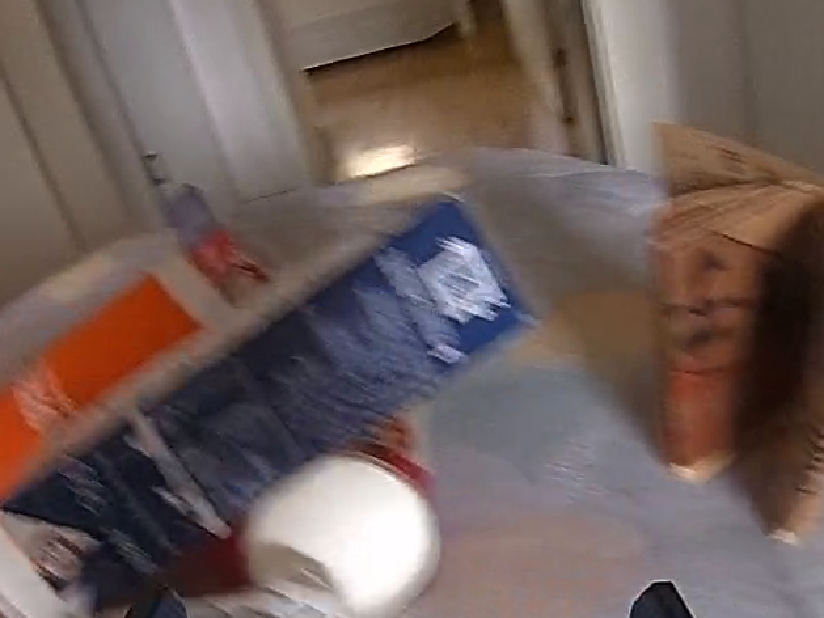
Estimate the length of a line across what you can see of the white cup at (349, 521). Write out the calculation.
True size ≈ 3.6 cm
Endpoints: (325, 586), (374, 457)
Size in the image = sqrt((374 - 325)^2 + (586 - 457)^2) = 138 px
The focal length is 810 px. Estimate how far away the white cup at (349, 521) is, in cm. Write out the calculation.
Distance from the camera = focal length * true size / size in the image = 810 * 3.6 / 138 = 21.1 cm
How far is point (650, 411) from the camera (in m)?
0.243
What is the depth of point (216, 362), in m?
0.180
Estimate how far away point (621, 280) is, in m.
0.295
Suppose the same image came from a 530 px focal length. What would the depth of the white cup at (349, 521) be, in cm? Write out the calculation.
Distance from the camera = focal length * true size / size in the image = 530 * 3.6 / 138 = 13.8 cm
